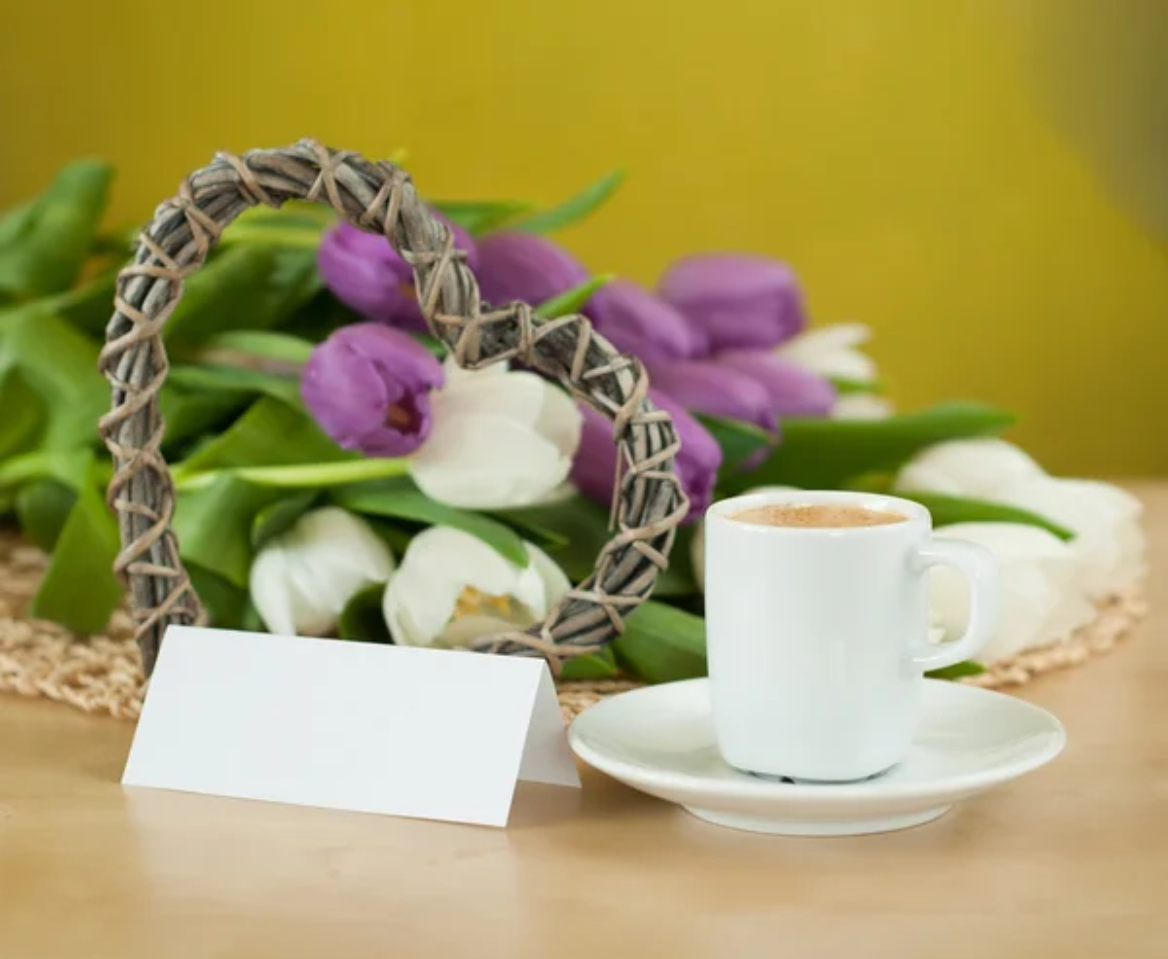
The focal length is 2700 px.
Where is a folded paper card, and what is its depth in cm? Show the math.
Pixel: (349, 724)
Edge pixels: (143, 712), (563, 740)
Size in pixels = sqrt((563 - 143)^2 + (740 - 712)^2) = 421 px
Real size ≈ 10.7 cm
Depth = focal length * real size / size in pixels = 2700 * 10.7 / 421 = 68.6 cm
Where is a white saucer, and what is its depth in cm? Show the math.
Pixel: (880, 804)
Edge pixels: (577, 753), (1048, 761)
Size in pixels = sqrt((1048 - 577)^2 + (761 - 753)^2) = 471 px
Real size ≈ 11.5 cm
Depth = focal length * real size / size in pixels = 2700 * 11.5 / 471 = 65.9 cm
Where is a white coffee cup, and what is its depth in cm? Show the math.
Pixel: (830, 635)
Edge pixels: (740, 767), (912, 502)
Size in pixels = sqrt((912 - 740)^2 + (767 - 502)^2) = 316 px
Real size ≈ 7.5 cm
Depth = focal length * real size / size in pixels = 2700 * 7.5 / 316 = 64.1 cm
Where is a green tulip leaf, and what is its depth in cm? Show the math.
Pixel: (865, 444)
Edge pixels: (730, 483), (1009, 413)
Size in pixels = sqrt((1009 - 730)^2 + (483 - 413)^2) = 288 px
Real size ≈ 9.8 cm
Depth = focal length * real size / size in pixels = 2700 * 9.8 / 288 = 91.9 cm
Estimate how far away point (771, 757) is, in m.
0.651
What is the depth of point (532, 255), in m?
0.869
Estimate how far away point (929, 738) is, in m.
0.685
